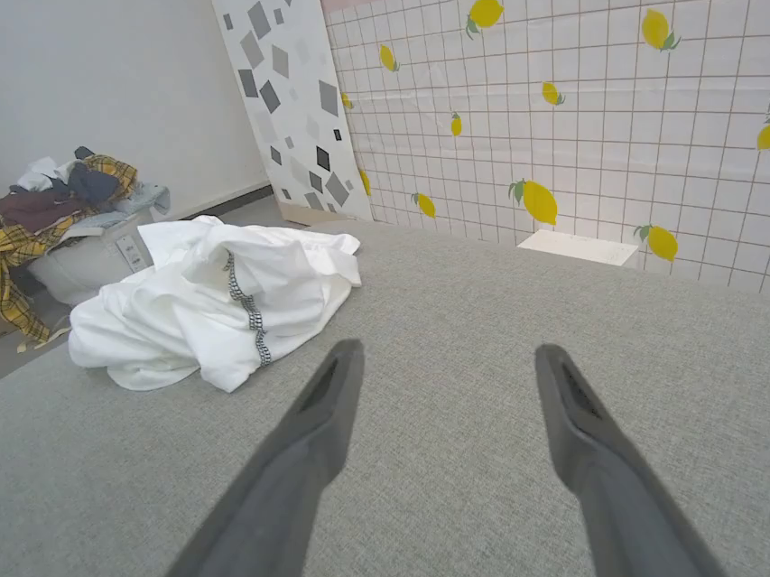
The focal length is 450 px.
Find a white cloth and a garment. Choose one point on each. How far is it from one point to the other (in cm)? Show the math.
White cloth: at (162, 327), depth ≈ 28.6 cm
Garment: at (97, 162), depth ≈ 121.2 cm
Offset in the image plane ≈ 87.2 cm
Depth offset = 121.2 - 28.6 = 92.6 cm
Distance = √(offset in the image plane² + depth offset²) = √(87.2² + 92.6²) = 127.2 cm
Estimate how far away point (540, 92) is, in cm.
83.7
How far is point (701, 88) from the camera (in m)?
0.67
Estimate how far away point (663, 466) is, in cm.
20.1
